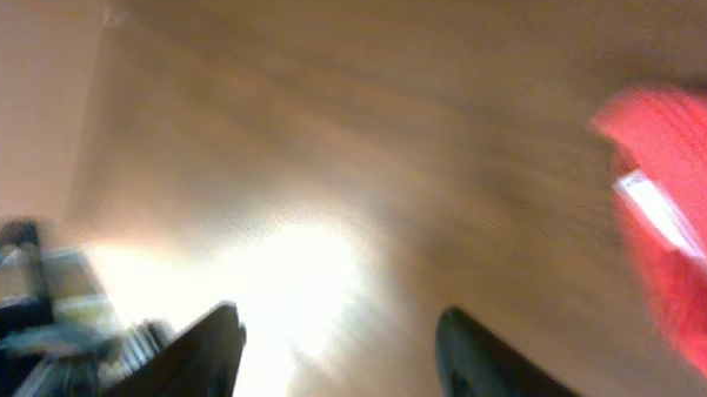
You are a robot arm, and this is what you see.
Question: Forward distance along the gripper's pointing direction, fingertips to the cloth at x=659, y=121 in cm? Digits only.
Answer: 8.5

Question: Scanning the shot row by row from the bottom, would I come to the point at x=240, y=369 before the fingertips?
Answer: yes

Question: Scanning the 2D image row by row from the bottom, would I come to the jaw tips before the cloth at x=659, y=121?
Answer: yes

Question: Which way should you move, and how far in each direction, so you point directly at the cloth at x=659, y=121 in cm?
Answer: 13.5 right / 2.9 up

